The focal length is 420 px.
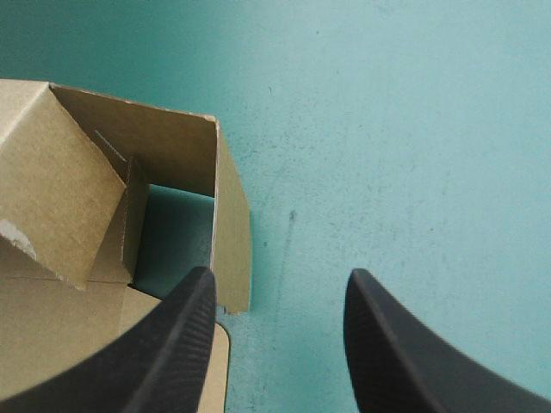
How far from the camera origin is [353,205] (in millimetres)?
418

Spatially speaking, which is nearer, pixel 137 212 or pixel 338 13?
pixel 137 212

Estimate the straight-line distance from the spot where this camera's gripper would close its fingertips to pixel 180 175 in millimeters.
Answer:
267

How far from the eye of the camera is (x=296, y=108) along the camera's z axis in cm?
45.6

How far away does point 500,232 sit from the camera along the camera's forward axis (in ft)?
1.315

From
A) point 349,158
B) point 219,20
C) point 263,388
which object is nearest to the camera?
point 263,388

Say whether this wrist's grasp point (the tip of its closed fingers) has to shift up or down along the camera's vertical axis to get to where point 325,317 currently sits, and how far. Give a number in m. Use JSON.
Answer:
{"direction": "down", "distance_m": 0.087}

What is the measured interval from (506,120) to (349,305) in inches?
15.88

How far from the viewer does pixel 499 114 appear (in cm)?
43.9

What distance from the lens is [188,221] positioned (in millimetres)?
423

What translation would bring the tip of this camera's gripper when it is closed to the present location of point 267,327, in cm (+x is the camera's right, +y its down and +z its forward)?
(-0.8, 9.6, 26.4)

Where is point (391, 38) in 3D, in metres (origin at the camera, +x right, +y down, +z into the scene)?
(0.130, -0.165, 0.477)

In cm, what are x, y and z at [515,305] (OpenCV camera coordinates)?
(21.3, 10.5, 38.0)

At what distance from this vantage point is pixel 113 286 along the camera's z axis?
1.331 ft

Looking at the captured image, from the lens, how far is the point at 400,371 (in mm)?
74

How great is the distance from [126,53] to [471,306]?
0.445m

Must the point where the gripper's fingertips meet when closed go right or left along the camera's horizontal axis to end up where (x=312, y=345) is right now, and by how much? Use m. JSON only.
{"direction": "right", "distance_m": 0.033}

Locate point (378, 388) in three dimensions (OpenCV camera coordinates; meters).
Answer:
(0.021, 0.042, 0.088)

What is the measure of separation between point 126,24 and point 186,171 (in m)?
0.251

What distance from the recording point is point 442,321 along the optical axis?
379mm

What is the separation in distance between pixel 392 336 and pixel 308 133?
14.65 inches

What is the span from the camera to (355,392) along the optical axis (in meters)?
0.106

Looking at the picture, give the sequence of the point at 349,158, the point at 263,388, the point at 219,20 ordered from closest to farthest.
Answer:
the point at 263,388
the point at 349,158
the point at 219,20

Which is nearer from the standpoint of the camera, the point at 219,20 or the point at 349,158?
the point at 349,158

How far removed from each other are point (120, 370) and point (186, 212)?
361mm

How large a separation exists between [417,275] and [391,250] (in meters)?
0.031

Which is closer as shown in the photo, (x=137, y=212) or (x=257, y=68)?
(x=137, y=212)
